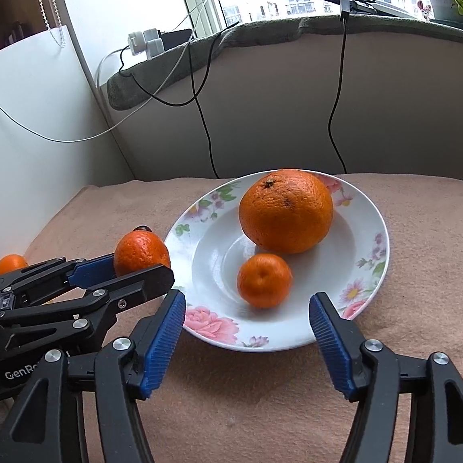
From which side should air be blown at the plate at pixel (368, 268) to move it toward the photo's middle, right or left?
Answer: Right
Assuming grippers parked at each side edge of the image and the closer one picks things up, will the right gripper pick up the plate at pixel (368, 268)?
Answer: Yes
